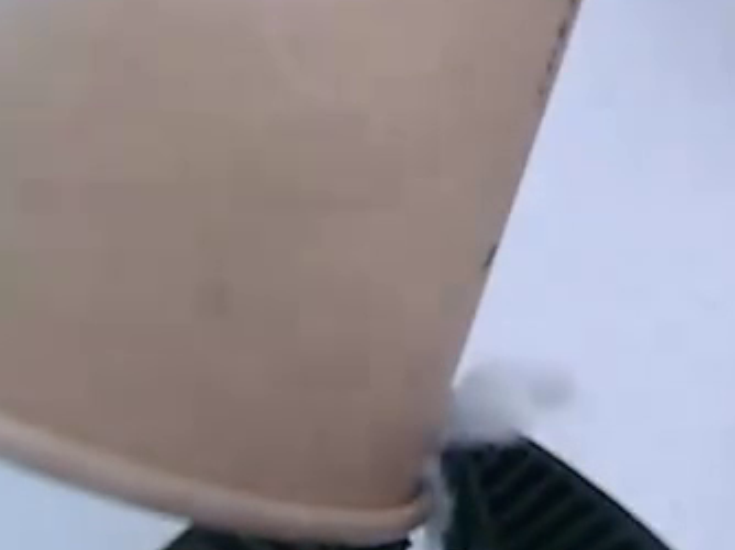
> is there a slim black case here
no
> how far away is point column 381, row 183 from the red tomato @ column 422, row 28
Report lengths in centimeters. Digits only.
not in view
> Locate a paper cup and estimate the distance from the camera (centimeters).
column 214, row 117, 12 cm
